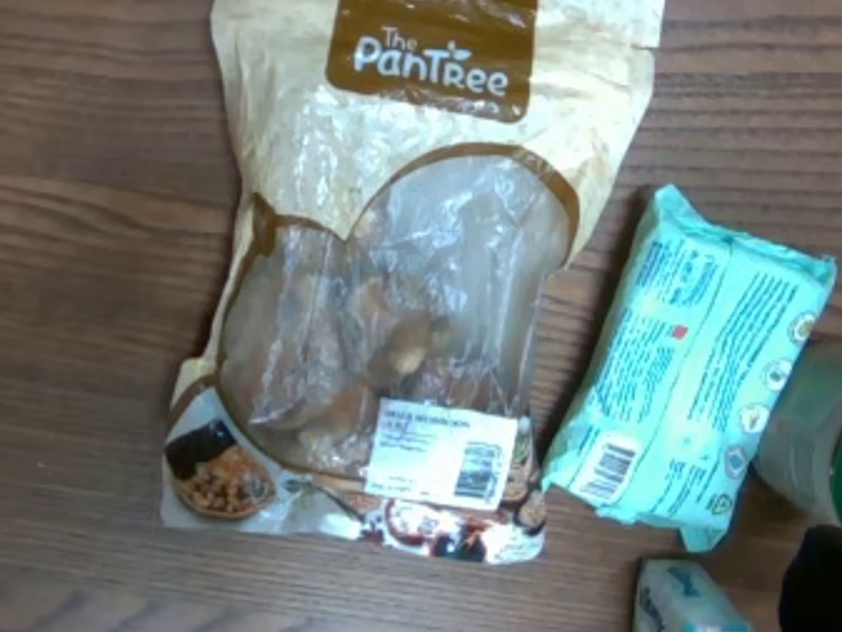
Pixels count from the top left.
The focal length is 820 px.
The gripper tips — how far from the snack pouch located at [438, 73]?
210 millimeters.
Tell me how much farther the gripper must advance to line up with the white barcode label located at [443, 448].
160 millimeters.
How far should you strafe to line up with the white barcode label located at [443, 448]?
33 millimeters right.
